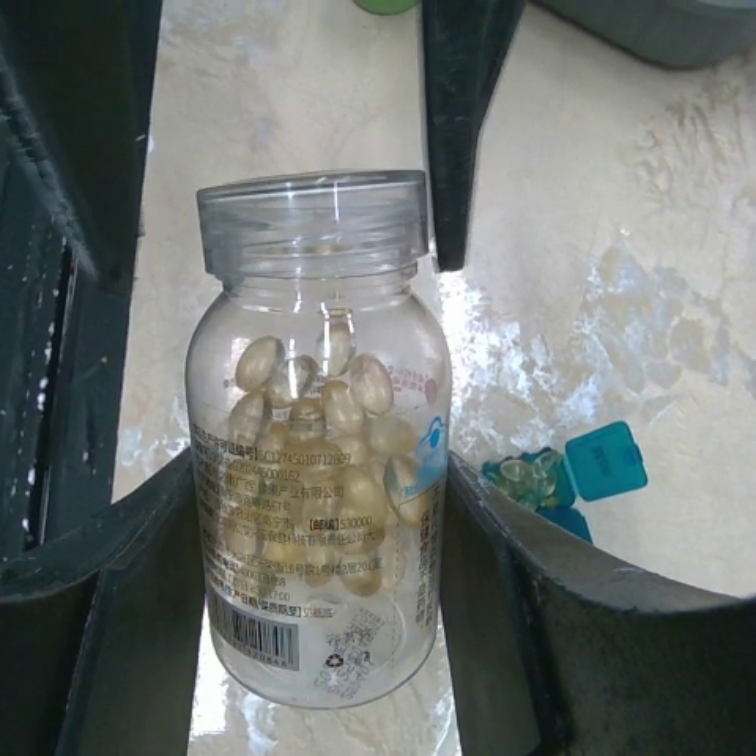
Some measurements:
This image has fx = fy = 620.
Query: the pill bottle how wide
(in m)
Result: It measures about 0.05 metres.
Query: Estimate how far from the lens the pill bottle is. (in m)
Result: The depth is 0.10 metres.
